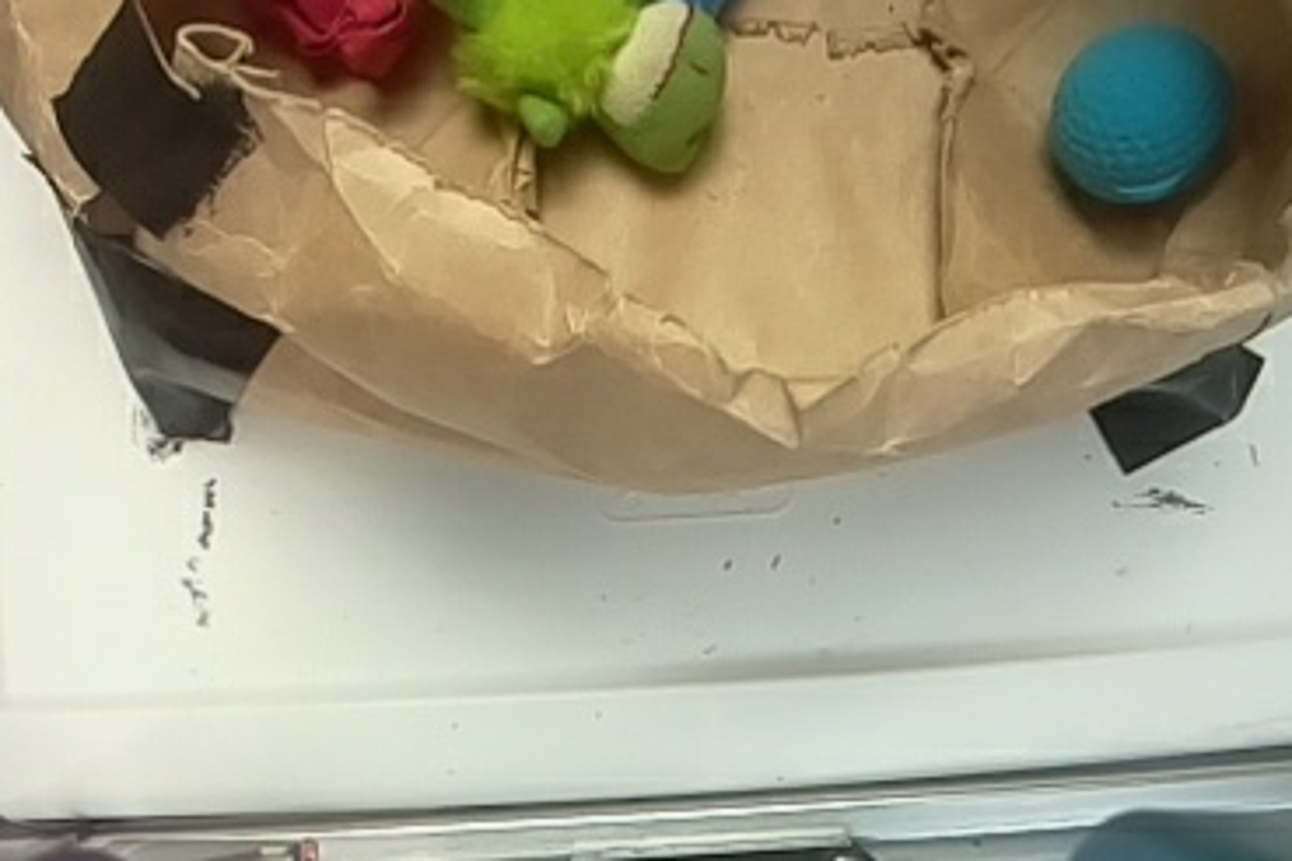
<question>Point to the paper bag, then give the depth in cm. If something is missing from the image, reply "unknown".</question>
<answer>(561, 341), 15.7 centimetres</answer>
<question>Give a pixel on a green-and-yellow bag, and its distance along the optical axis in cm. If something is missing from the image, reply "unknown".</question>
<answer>unknown</answer>
<question>Camera-to-blue ball range? Use a full sentence. If something is missing from the image, reply "unknown".</question>
<answer>The camera's distance to the blue ball comes out to 25.0 centimetres.</answer>
